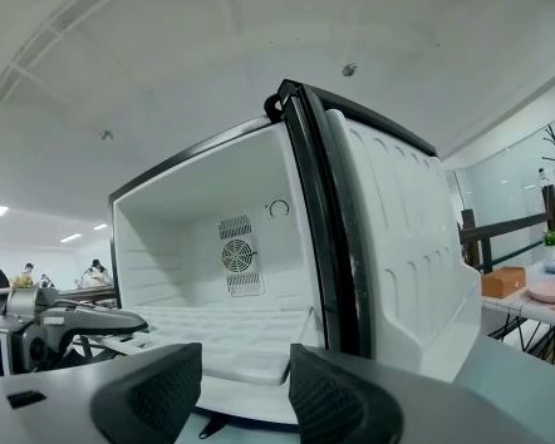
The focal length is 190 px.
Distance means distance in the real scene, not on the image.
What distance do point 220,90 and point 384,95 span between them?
242.8 centimetres

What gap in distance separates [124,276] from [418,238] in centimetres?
50.0

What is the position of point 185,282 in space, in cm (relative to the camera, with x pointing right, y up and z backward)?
(-24.4, -16.0, -45.1)

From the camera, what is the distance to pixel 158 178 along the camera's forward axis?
28.3 centimetres

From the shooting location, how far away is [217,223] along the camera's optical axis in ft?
1.533

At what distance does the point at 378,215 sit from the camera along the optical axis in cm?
19.6

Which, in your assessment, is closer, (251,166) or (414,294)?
(414,294)

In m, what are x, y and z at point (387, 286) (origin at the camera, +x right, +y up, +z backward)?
(0.111, -0.061, -0.175)

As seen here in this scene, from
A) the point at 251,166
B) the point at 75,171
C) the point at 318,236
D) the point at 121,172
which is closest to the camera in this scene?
the point at 318,236

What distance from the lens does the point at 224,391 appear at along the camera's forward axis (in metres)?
0.246

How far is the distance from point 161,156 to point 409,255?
135.35 inches

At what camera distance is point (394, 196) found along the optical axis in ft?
0.753

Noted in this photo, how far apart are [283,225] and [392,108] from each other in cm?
337.8

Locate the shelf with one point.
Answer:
[232,345]

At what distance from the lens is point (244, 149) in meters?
0.267

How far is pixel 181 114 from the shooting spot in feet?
8.496

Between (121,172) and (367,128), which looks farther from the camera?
(121,172)

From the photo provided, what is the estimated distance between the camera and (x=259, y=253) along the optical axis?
0.431 metres
